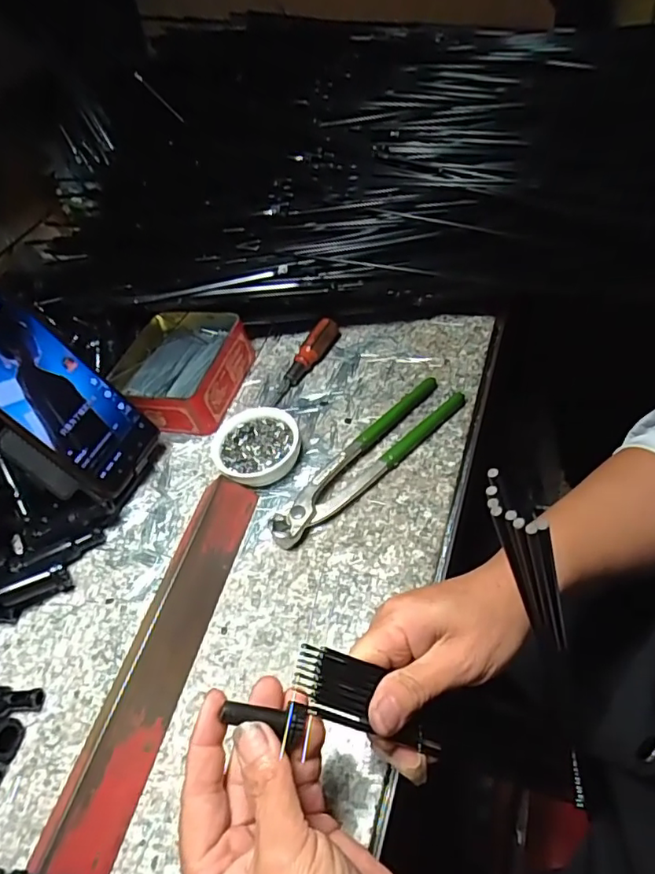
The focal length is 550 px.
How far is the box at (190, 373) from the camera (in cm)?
53.1
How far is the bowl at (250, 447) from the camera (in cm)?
46.3
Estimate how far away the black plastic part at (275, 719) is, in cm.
25.5
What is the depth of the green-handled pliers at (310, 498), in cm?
44.8
